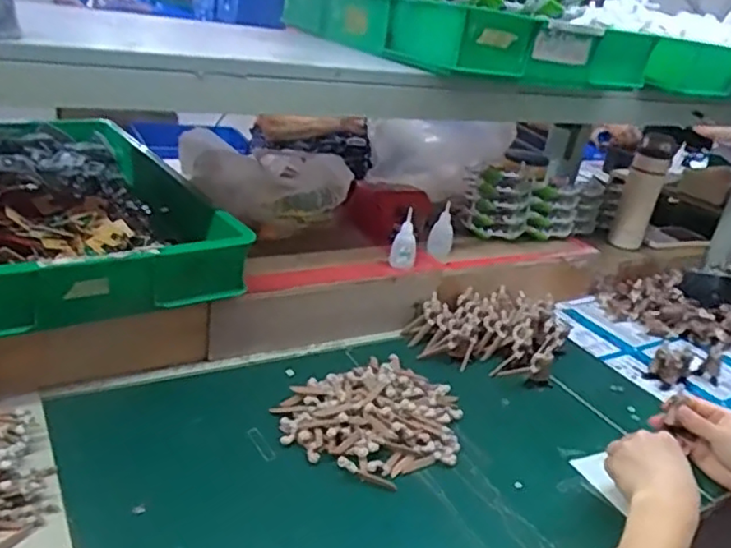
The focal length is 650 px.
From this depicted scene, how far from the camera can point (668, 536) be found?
556mm

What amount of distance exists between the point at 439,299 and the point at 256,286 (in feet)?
0.93

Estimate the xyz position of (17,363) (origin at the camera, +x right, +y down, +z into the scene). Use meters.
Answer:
(-0.366, 0.094, 0.667)

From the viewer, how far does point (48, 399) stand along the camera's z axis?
2.289ft

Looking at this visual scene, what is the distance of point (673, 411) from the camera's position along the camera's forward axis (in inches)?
30.08

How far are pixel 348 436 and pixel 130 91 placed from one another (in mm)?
444

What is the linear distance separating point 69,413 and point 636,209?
1043 mm

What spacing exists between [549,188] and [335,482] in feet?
2.14

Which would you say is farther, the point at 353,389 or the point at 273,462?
the point at 353,389

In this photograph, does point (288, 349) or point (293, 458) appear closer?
point (293, 458)

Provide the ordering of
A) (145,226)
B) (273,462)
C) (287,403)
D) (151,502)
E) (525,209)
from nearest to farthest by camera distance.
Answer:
(151,502) < (273,462) < (287,403) < (145,226) < (525,209)

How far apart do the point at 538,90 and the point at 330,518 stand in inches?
24.83

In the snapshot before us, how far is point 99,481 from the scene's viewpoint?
1.977 feet

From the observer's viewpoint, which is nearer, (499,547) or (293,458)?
(499,547)

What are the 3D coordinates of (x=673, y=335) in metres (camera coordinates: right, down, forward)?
(0.496, 0.100, 1.063)

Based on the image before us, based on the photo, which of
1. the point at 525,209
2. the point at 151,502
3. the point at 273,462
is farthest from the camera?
the point at 525,209

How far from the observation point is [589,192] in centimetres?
124.3

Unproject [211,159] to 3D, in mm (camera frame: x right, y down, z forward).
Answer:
(-213, -158, 892)

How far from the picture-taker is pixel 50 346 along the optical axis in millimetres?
672

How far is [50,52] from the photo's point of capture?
25.01 inches

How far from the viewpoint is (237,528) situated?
0.59m

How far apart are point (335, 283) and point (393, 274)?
91mm

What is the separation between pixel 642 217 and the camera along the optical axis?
125.4cm
